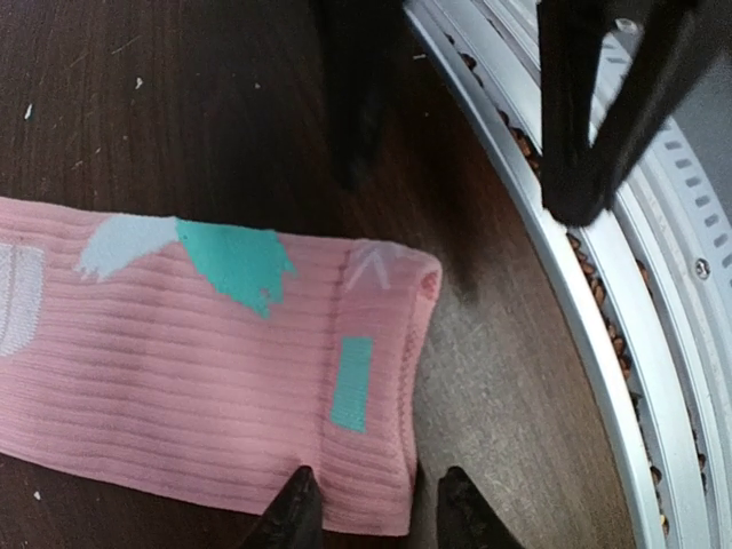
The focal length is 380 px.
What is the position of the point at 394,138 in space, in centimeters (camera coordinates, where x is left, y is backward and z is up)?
(-0.7, -13.2, 5.3)

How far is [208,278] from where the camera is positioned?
10.7cm

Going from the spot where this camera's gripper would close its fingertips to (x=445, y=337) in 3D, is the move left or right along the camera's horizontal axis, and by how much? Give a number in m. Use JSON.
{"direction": "right", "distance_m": 0.020}

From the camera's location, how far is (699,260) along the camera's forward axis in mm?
133

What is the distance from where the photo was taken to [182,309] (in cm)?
10.5

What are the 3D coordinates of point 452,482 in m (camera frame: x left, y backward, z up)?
(-0.017, -0.079, -0.045)

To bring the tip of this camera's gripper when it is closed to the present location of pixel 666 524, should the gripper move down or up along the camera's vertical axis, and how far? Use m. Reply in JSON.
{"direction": "down", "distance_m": 0.048}

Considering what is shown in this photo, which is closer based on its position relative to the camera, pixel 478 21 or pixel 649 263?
pixel 649 263

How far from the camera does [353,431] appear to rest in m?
0.10

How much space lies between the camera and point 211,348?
10.3 cm

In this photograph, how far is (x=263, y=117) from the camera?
128mm

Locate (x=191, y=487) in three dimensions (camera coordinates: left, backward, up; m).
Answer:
(0.055, -0.096, -0.060)

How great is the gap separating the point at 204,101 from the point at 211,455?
0.412 ft

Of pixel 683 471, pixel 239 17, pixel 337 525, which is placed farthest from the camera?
pixel 239 17

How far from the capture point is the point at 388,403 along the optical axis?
0.316 feet

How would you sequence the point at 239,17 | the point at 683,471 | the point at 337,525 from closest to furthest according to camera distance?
the point at 337,525 < the point at 683,471 < the point at 239,17

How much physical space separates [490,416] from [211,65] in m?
0.17

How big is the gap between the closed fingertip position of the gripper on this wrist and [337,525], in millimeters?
18

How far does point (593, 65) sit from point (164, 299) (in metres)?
0.15

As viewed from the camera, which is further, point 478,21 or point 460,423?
point 478,21

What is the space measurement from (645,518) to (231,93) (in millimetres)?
235

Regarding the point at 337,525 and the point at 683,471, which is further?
the point at 683,471

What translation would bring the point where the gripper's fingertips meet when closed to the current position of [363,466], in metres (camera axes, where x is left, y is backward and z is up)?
(0.004, -0.002, 0.005)

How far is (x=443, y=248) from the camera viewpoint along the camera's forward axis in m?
0.12

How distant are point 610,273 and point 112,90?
0.22 metres

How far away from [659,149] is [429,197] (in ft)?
0.42

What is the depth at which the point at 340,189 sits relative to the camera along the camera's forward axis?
12.5 cm
